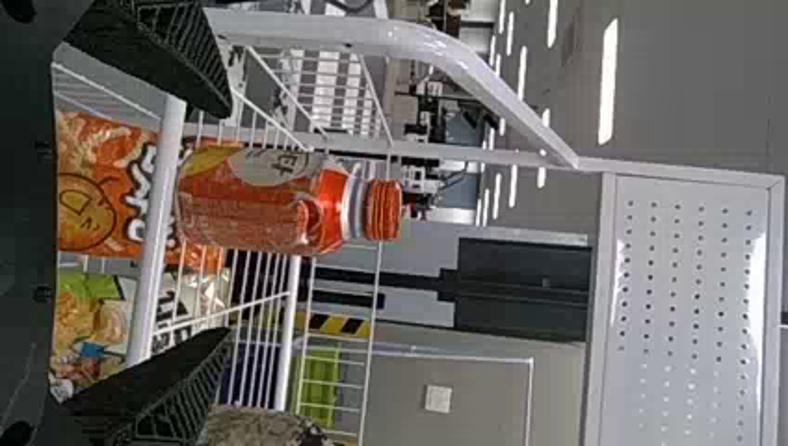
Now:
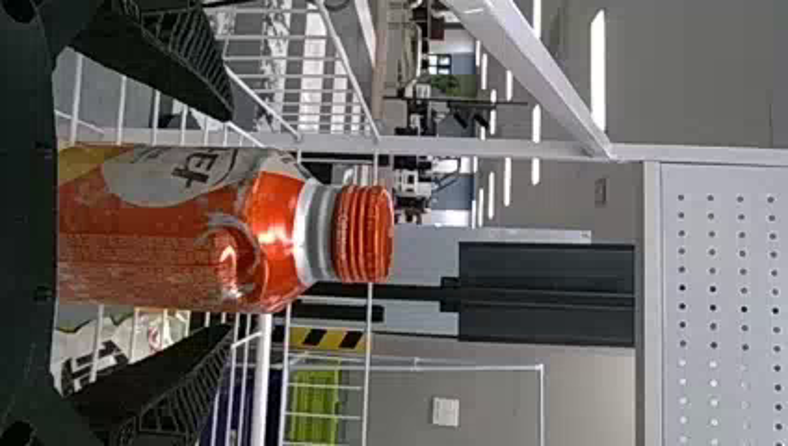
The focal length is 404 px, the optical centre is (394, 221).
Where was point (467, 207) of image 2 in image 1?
[472, 206]
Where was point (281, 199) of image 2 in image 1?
[334, 185]
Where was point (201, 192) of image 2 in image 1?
[289, 178]
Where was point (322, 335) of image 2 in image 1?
[323, 321]
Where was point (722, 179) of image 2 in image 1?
[664, 190]
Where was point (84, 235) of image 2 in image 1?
[218, 200]
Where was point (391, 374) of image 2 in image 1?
[388, 359]
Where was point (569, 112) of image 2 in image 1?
[534, 134]
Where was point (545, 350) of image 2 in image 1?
[536, 345]
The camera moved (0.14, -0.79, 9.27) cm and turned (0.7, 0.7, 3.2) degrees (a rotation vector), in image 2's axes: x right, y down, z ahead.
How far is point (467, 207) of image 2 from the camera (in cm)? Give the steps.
In image 1: (472, 206)
Lens distortion: small
With the camera's turn undone = (472, 206) rotated by (-0.7, -0.7, -3.2) degrees = (466, 207)
Parallax in x = 466 - 467 = -1 px, too small to triangulate
Depth ≈ 892.3 cm
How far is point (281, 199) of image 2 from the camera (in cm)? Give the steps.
In image 1: (334, 185)
Lens distortion: small
With the camera's turn undone = (334, 185) rotated by (-0.7, -0.7, -3.2) degrees = (327, 193)
Parallax in x = 327 - 281 = 46 px
Pixels from centre = 327 - 394 = -67 px
Depth = (focal length * move right - pixels from centre * move ahead) / parallax = (404 * 0.14 - (-67) * 9.27) / 46 = (56.56 - (-621.09)) / 46 = 677.65 / 46 = 14.7 cm
